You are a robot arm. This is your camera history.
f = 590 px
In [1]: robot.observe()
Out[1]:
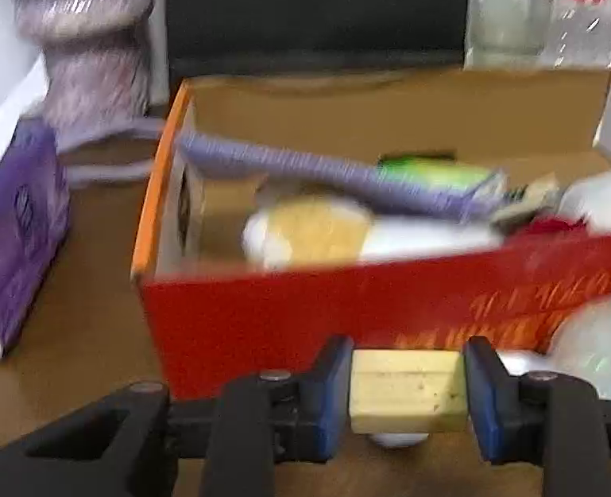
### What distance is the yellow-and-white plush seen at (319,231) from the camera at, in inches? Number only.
10

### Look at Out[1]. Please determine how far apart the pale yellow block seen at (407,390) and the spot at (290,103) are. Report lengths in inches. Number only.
12

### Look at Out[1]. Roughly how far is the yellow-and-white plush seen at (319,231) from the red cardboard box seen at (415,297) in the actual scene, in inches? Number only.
2

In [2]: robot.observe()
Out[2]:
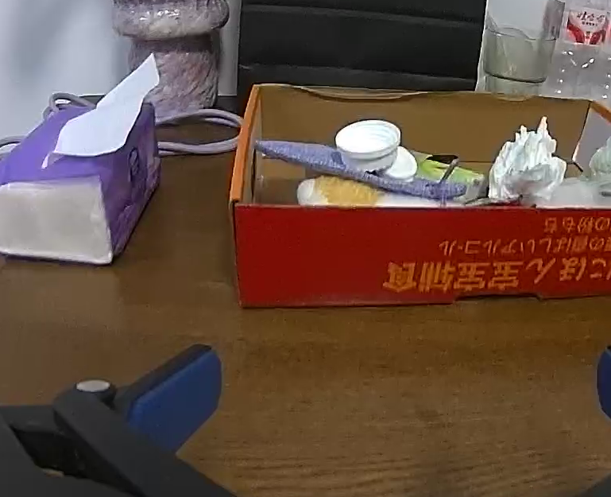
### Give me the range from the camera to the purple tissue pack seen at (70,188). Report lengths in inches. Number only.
15

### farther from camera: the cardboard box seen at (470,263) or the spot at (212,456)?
cardboard box seen at (470,263)

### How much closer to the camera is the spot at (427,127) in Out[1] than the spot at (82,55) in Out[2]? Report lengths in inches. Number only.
12

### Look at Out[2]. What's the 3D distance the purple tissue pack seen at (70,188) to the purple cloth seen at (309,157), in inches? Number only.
6

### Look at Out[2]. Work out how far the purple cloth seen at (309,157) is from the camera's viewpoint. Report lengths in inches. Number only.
15

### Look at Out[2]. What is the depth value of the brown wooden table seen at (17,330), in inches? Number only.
13

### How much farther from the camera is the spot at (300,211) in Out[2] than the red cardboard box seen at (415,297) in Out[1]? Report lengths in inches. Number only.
5

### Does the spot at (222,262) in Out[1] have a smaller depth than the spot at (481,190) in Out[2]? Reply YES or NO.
YES

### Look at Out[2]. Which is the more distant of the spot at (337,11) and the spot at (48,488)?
spot at (337,11)

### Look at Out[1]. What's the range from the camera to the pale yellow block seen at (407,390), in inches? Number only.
5

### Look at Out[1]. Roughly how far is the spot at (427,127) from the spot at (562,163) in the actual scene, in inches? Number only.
4

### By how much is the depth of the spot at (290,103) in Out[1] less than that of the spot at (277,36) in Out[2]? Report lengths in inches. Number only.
8

